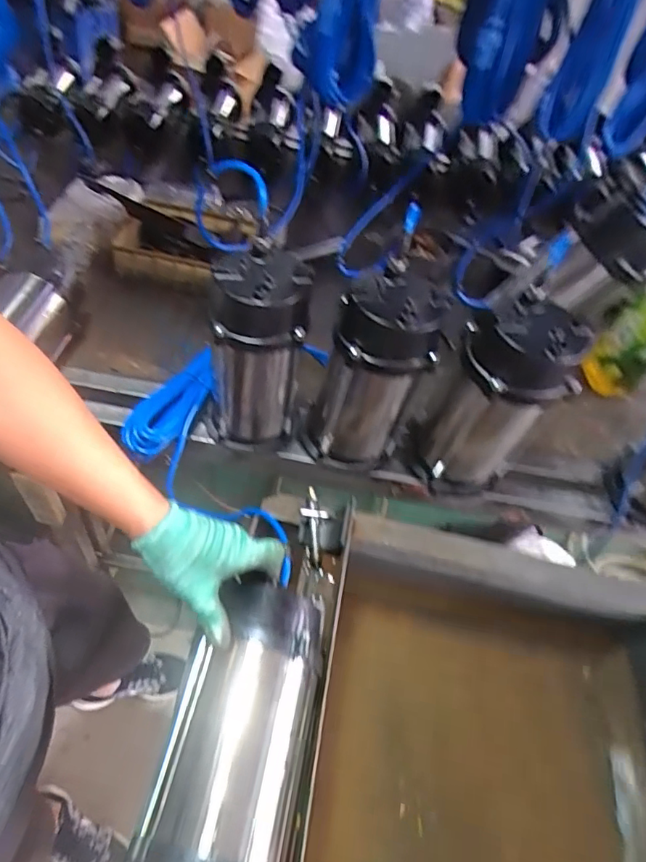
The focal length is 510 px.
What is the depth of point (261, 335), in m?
0.63
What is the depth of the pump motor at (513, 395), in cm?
66.1
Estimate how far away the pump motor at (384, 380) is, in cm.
67.2
